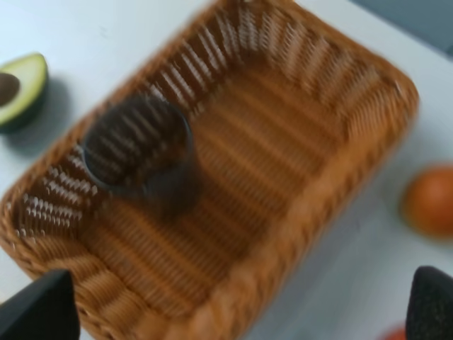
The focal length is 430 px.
please estimate depth for the cup at (138,145) Answer: It's about 368 millimetres away.
I need to know whether the basket at (333,178) is less than 90 millimetres from the hand's fingertips. Answer: no
Relative to where the hand is now, is the blurred orange fruit at (431,200) left or right? Answer: I'd say right.
how much further does the gripper need to advance to be level with the blurred orange fruit at (431,200) Answer: I'd say 191 millimetres.
In order to align with the cup at (138,145), should the arm translate left or right? Answer: Left, I think.
